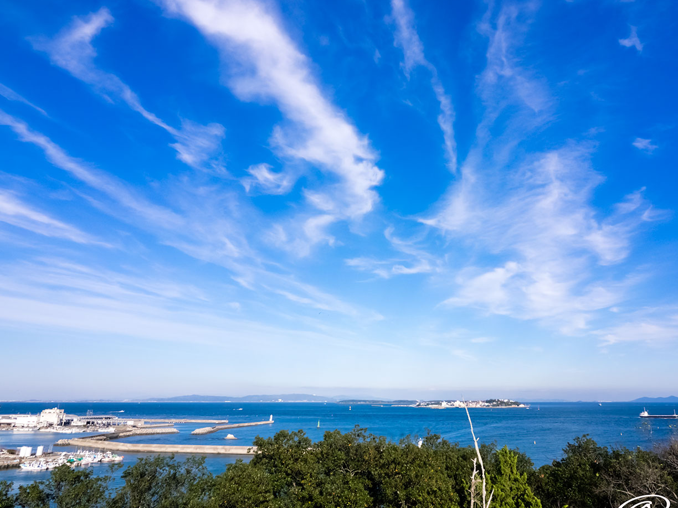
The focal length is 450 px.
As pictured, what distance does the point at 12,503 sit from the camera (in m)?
18.4

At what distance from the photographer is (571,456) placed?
2643 centimetres

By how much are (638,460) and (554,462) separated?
16.0 feet

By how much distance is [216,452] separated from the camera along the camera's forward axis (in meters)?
79.5

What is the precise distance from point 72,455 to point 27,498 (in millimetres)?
64935

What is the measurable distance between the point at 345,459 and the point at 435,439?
885 centimetres

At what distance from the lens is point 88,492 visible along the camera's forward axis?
2018 centimetres

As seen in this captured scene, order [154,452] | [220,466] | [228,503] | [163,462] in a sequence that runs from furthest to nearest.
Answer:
[154,452] > [220,466] > [163,462] > [228,503]

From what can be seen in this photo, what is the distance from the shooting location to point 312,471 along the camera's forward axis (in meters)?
19.6

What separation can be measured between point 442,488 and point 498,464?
25.1ft

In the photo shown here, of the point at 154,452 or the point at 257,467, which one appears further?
the point at 154,452

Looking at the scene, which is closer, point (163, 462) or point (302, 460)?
point (302, 460)

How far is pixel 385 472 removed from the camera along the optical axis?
64.7 ft

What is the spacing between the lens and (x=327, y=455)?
21.3 m

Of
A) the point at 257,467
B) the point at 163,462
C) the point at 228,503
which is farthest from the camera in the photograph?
the point at 163,462

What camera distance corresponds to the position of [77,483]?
67.1 ft

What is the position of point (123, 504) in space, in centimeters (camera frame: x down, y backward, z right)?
(1120, -2092, -926)

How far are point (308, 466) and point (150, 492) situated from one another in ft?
25.7

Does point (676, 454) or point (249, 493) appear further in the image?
point (676, 454)

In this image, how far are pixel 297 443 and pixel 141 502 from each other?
7.21 m

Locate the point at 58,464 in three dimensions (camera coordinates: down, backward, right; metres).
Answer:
(30.05, -68.01, -38.50)

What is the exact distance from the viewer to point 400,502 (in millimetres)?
18657

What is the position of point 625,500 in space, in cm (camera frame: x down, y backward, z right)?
(1210, -1990, 1388)
